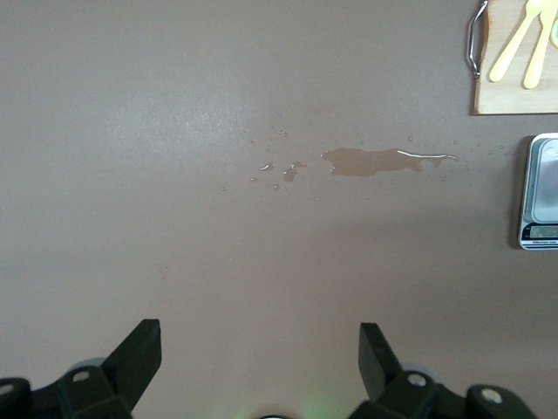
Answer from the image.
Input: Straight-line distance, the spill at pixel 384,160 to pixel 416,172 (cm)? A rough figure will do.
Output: around 6 cm
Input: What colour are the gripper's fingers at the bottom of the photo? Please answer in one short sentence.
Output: The gripper's fingers are black.
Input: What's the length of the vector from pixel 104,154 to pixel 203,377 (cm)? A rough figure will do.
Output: around 48 cm
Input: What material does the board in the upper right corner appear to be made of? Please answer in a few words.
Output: It appears to be wood.
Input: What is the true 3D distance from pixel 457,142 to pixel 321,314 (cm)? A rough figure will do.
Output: around 40 cm
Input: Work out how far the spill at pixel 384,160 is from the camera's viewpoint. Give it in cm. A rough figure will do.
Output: around 59 cm
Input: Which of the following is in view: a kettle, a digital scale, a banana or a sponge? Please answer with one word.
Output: Scale
